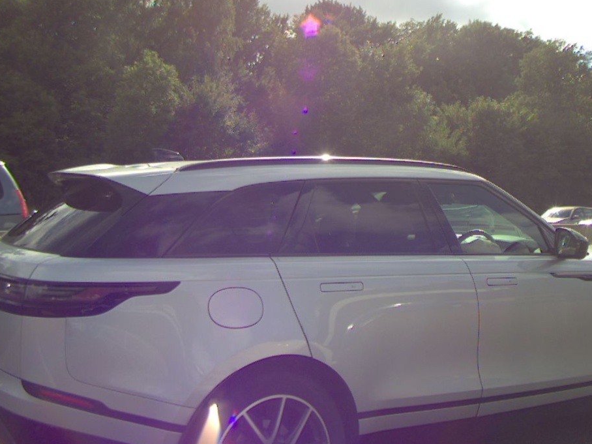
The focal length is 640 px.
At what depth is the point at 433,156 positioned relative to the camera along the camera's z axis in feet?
150

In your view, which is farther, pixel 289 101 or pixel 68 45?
pixel 68 45

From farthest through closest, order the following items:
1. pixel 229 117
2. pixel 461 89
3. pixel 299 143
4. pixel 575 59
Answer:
pixel 461 89
pixel 575 59
pixel 299 143
pixel 229 117

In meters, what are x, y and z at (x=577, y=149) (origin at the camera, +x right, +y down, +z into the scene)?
(23.04, -5.72, 53.03)

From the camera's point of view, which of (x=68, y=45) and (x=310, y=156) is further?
(x=68, y=45)

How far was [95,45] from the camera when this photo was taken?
50.1 metres

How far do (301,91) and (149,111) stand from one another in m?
10.9

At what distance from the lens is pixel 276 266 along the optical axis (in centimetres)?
275

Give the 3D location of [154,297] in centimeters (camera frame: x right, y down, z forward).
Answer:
(-52, 26, 236)

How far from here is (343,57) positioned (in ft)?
139

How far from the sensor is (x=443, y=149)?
45939 millimetres

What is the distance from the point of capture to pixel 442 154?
46.5 m

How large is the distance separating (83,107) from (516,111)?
107ft

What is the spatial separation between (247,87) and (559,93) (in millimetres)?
28394

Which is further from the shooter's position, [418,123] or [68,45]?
[68,45]

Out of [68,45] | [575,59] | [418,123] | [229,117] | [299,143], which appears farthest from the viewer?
[575,59]

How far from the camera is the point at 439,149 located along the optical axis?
46.1m

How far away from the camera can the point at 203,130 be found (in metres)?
34.9

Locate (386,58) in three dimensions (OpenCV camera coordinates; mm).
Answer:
(6613, -11593, 46955)

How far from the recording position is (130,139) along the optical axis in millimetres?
33872

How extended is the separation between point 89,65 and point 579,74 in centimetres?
4229

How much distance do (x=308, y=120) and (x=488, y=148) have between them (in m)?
16.5

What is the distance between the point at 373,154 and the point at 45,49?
84.8 feet
